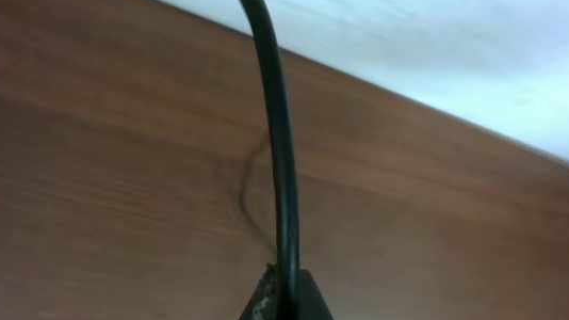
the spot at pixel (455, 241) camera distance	20 inches
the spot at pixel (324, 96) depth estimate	18 inches
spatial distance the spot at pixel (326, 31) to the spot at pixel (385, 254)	12 inches
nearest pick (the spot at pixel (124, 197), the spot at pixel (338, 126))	the spot at pixel (124, 197)
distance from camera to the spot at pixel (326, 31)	16 inches
